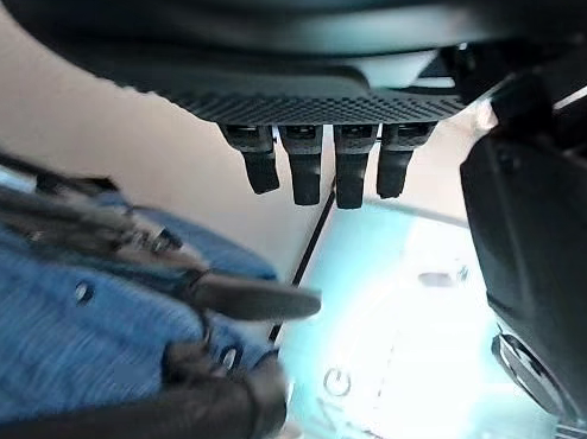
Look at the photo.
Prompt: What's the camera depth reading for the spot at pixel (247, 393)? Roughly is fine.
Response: 4 inches.

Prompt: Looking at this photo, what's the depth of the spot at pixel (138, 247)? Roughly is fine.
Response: 9 inches.

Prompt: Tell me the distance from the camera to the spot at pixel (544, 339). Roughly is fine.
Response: 3 inches.

